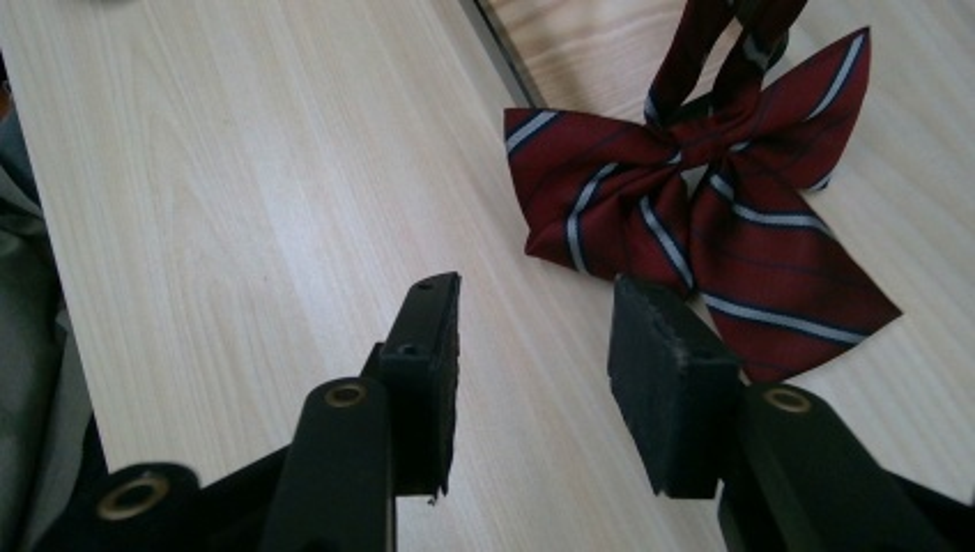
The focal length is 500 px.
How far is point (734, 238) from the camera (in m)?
0.19
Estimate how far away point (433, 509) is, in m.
0.20
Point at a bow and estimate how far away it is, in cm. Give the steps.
Location: (736, 244)
Opposite edges: (527, 243), (825, 183)
Size in the image = sqrt((825 - 527)^2 + (243 - 183)^2) = 304 px
Physical size: about 12.1 cm
Distance = focal length * physical size / size in the image = 500 * 12.1 / 304 = 19.9 cm
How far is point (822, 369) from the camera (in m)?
0.19
